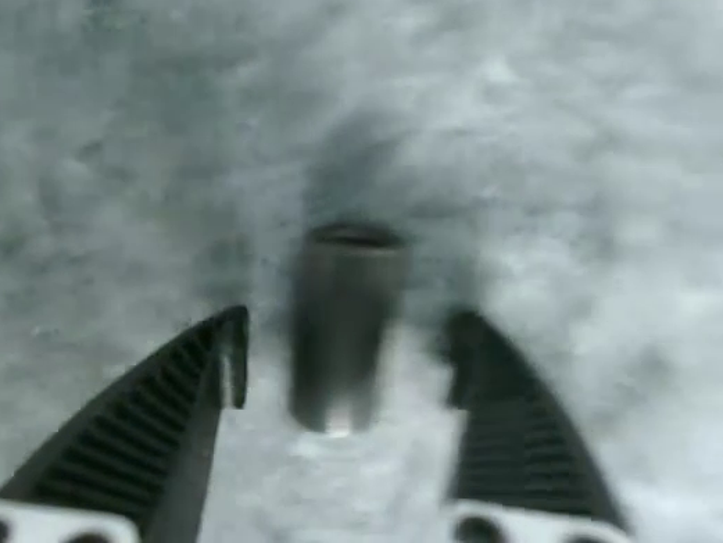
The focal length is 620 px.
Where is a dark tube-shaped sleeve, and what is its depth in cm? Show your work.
Pixel: (343, 321)
Edges: (324, 432), (358, 224)
Apparent size = √((358 − 324)² + (432 − 224)²) = 211 px
Physical size ≈ 4.0 cm
Depth = focal length × physical size ÷ apparent size = 620 × 4.0 ÷ 211 = 11.8 cm
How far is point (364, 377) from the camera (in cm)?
11.5
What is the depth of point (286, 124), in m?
0.110
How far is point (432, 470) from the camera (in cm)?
12.7
